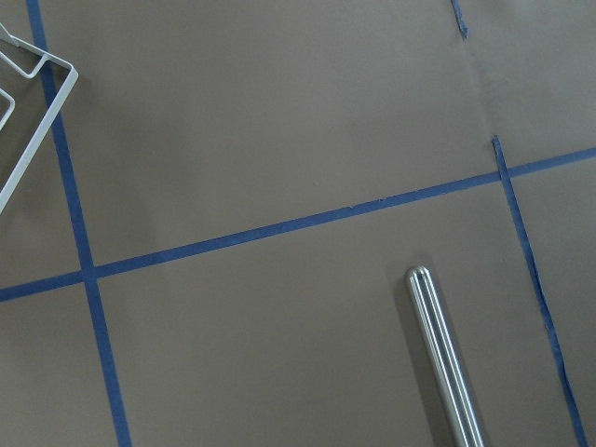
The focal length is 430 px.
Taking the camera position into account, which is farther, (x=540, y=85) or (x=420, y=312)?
(x=540, y=85)

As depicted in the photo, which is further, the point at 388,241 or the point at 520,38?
the point at 520,38

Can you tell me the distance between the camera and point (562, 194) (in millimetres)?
449

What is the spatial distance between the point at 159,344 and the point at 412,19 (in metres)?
0.40

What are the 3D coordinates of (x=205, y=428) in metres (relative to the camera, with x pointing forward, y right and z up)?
(0.358, -0.077, -0.168)

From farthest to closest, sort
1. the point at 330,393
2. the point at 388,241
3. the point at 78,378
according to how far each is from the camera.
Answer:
the point at 388,241
the point at 330,393
the point at 78,378

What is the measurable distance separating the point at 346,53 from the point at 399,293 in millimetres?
238

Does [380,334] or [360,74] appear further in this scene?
[360,74]

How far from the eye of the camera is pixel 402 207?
41.5 cm

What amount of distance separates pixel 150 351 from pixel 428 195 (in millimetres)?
290

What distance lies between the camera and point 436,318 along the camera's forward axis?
0.40 m

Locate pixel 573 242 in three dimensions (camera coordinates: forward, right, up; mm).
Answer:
(445, 283, -17)

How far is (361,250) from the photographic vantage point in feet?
1.32

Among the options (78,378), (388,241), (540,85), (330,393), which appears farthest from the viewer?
(540,85)

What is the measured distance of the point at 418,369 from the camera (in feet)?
1.30

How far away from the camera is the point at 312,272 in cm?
39.1

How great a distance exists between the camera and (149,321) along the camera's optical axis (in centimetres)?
36.1

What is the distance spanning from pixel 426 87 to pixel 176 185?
264 millimetres

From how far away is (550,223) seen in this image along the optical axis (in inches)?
17.42

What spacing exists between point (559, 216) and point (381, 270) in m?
0.20

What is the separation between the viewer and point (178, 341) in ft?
1.19

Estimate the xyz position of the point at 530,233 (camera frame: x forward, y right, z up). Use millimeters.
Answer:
(437, 234, -7)

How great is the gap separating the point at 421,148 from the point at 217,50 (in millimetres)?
215
